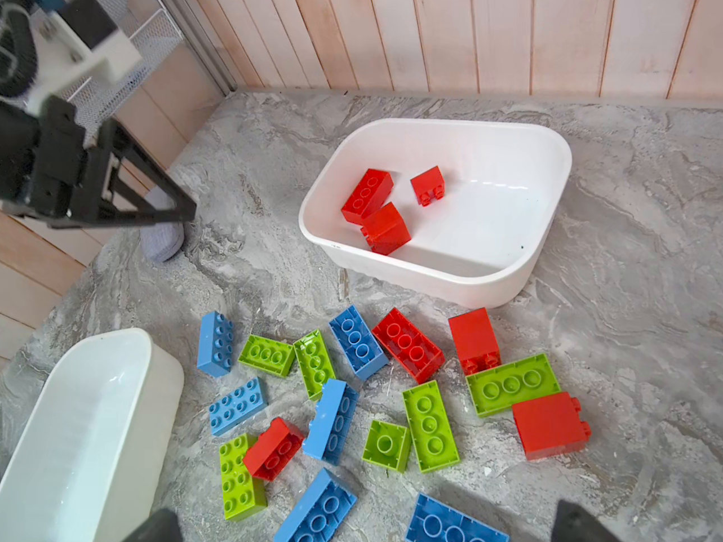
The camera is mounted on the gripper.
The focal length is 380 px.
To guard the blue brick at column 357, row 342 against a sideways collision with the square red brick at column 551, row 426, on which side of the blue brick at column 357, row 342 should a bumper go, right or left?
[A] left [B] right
[B]
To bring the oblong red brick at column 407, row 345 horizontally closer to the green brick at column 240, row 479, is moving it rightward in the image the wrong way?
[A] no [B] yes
[B]
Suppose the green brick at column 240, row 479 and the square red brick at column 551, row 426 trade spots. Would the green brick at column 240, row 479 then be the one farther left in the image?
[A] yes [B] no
[B]
